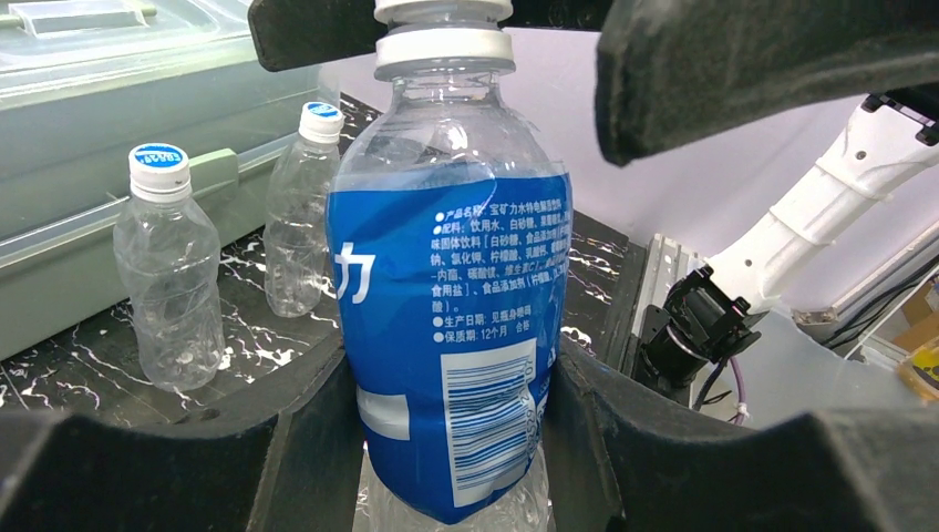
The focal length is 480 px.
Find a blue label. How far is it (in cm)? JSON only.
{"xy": [451, 252], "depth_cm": 8.8}
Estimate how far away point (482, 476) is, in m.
0.10
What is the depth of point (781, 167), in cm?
66.9
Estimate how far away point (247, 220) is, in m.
0.51
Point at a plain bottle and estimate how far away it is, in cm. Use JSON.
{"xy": [167, 248], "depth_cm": 29.5}
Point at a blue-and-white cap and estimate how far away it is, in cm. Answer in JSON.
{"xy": [321, 119], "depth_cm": 36.6}
